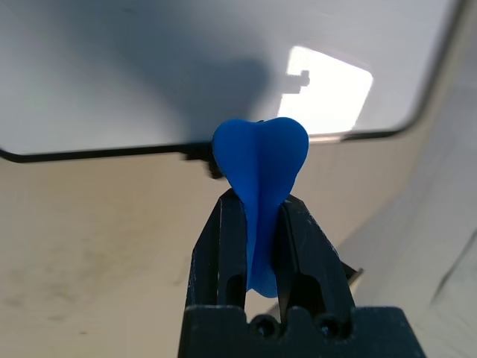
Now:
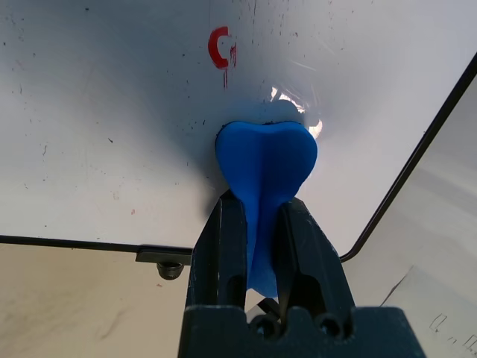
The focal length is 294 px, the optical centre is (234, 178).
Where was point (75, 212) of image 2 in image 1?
[138, 125]
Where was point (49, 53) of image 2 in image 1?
out of view
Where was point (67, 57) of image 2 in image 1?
out of view
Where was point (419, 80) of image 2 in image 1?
out of view
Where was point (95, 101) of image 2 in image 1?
out of view
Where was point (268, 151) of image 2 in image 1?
moved
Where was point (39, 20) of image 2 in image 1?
out of view
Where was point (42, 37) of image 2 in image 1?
out of view
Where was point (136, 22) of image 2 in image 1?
out of view
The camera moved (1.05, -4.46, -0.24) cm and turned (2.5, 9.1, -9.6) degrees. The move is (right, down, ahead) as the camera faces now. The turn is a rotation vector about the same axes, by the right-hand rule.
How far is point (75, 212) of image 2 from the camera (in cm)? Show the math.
Same point in image 1: (138, 125)
Lens distortion: small
Corrected for the turn = (138, 125) rotated by (-2.5, -9.1, 9.6) degrees = (94, 115)
Shift in y = 115 - 212 = -97 px
Pixels from centre = 115 - 178 = -63 px
Depth = (focal length * move down - pixels from centre * move ahead) / shift = (294 * (-4.46) - (-63) * (-0.24)) / (-97) = (-1311.24 - 15.12) / (-97) = -1326.36 / (-97) = 13.7 cm
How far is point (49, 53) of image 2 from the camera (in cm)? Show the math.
Same point in image 1: out of view, so can't triangulate
Depth ~ 9.4 cm
